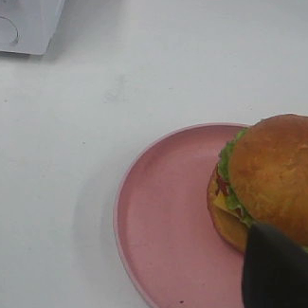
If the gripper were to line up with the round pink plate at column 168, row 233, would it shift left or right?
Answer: right
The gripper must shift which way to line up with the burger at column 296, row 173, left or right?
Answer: right
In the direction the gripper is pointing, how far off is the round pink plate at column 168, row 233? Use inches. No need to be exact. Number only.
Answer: 9
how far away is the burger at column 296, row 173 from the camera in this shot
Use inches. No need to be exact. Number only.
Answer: 13
